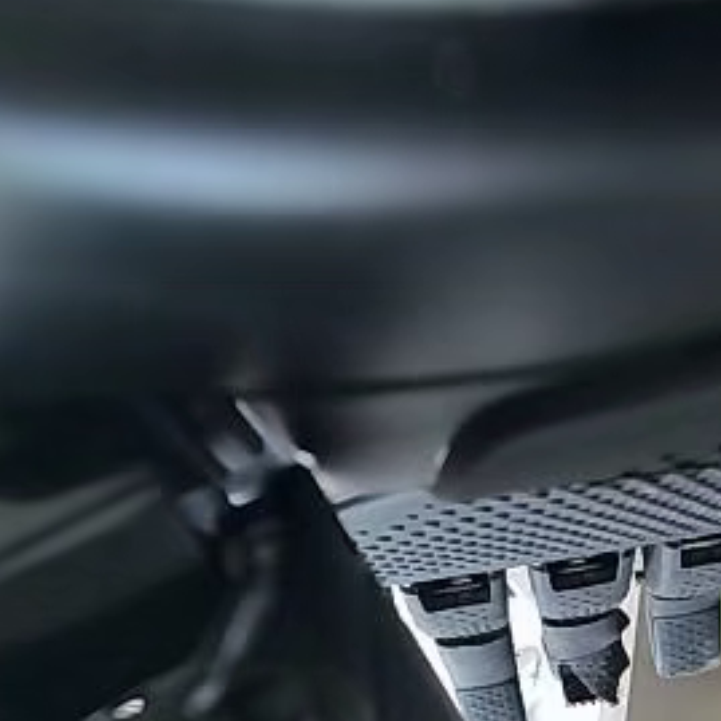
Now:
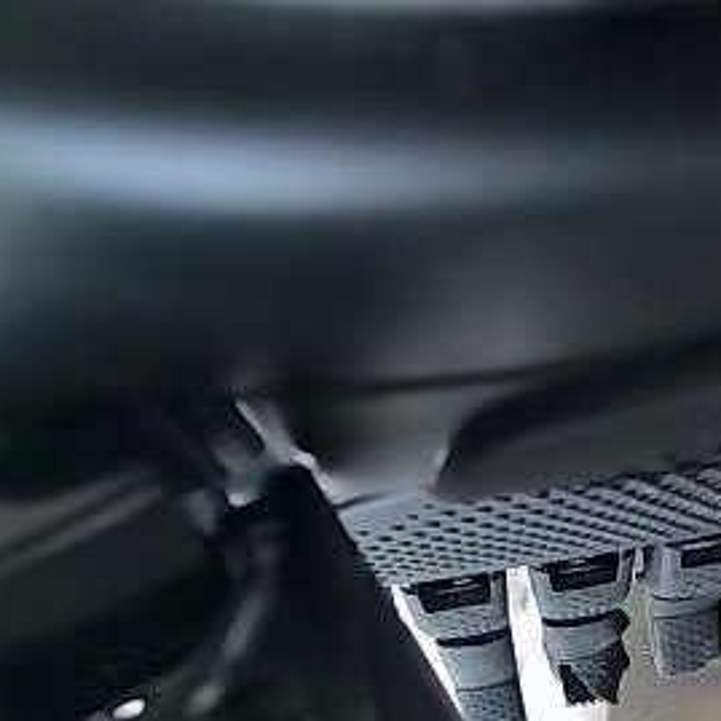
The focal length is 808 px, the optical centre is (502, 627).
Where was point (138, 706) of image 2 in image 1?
on the gripper
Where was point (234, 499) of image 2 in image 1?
on the gripper
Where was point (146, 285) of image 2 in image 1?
on the gripper
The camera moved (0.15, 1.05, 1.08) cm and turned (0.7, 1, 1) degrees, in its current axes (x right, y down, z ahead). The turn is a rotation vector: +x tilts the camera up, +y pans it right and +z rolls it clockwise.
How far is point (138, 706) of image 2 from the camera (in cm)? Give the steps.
In image 1: it moves with the camera, so can't triangulate
Estimated depth: about 5.6 cm
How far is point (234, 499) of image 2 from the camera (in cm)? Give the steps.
In image 1: it moves with the camera, so can't triangulate
Estimated depth: about 6.0 cm
